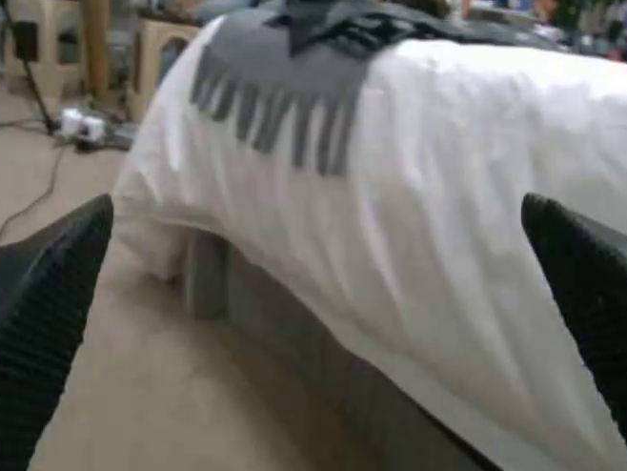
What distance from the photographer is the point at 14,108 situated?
2.219m

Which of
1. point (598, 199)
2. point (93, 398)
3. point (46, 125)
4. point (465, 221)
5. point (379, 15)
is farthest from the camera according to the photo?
point (46, 125)

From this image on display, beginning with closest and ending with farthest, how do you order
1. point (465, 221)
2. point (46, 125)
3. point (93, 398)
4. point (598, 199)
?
point (598, 199) → point (465, 221) → point (93, 398) → point (46, 125)

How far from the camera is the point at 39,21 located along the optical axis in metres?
2.365

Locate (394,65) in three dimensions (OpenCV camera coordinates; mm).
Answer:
(99, -158, 577)

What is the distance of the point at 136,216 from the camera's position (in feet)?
3.476

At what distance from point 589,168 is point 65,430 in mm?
791

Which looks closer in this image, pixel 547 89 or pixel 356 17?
pixel 547 89

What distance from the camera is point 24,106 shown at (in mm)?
2249

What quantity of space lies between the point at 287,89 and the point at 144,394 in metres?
0.507

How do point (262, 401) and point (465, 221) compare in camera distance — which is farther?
point (262, 401)

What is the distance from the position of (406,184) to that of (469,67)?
11.6 centimetres

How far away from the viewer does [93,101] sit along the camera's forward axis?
2587mm

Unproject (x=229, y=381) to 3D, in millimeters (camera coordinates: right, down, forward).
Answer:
(-172, 221, 943)

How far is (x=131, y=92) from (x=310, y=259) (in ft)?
6.171

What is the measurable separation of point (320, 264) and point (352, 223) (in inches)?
3.18

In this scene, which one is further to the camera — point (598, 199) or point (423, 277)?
point (423, 277)

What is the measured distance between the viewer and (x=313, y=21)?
2.290 ft

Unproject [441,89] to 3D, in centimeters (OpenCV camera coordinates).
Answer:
(14.1, -12.2, 52.1)

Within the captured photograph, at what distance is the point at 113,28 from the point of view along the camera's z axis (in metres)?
2.861

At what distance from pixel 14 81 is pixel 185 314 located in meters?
2.119

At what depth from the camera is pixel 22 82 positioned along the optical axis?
2.462 meters

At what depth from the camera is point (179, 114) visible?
3.117ft
